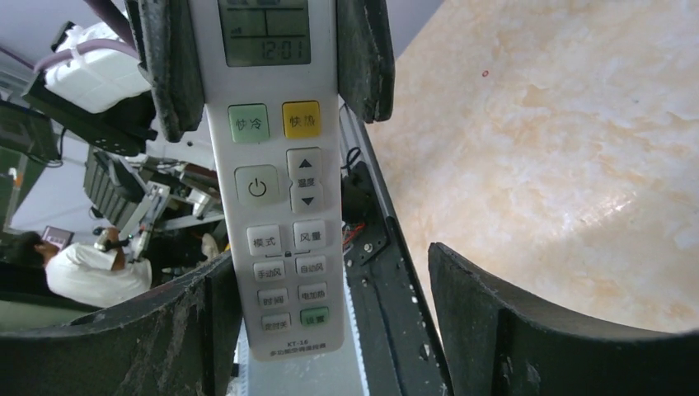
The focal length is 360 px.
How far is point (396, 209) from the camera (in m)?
0.551
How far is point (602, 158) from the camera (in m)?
0.336
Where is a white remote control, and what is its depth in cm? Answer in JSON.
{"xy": [265, 39], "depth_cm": 8.6}
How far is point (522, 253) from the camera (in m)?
0.368
